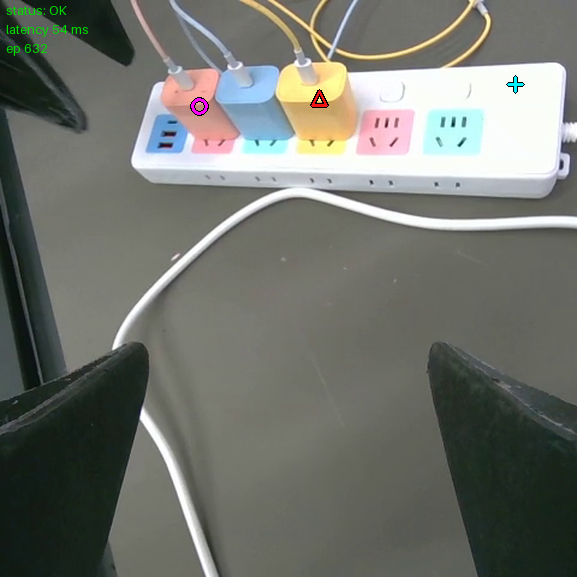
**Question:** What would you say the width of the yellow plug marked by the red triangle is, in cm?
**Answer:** 4.6 cm

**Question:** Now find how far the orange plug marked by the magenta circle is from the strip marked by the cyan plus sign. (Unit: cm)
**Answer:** 19.7 cm

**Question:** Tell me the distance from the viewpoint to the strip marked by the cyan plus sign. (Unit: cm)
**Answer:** 28.3 cm

